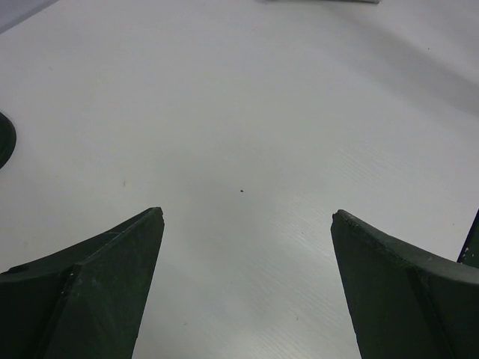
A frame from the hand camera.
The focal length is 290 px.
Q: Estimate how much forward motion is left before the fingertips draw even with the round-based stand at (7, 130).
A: Approximately 19.6 cm.
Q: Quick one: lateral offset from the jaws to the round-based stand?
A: Left: 29.8 cm.
